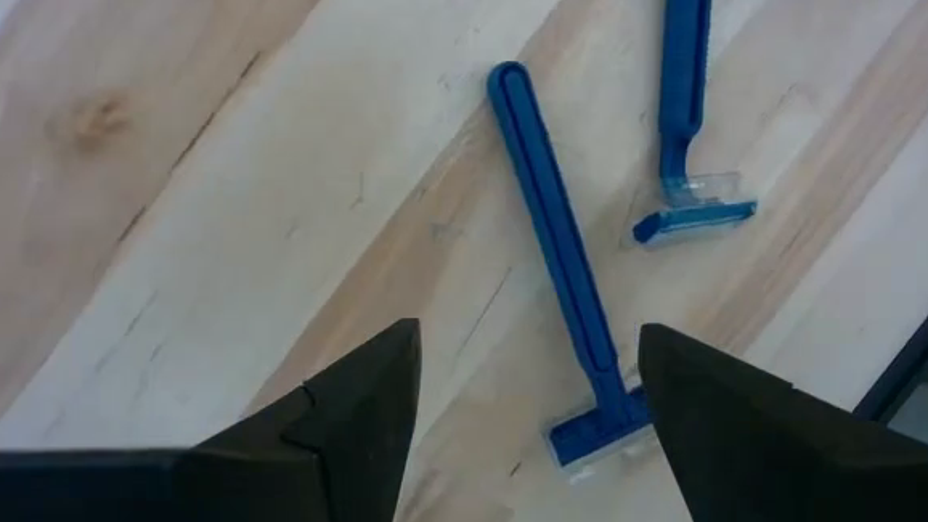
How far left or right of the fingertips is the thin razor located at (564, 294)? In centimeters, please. right: 1.2
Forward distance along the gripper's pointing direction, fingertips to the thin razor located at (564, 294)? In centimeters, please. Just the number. 3.4
